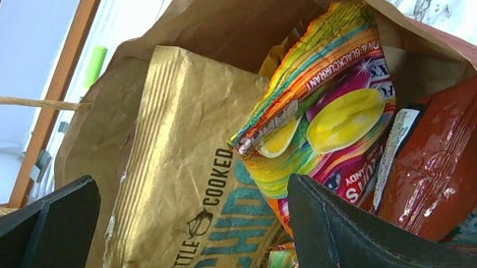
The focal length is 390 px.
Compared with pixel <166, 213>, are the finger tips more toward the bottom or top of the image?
Top.
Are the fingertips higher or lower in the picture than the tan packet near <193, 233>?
Higher.
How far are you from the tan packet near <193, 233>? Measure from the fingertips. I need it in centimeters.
Roughly 11.7 cm.
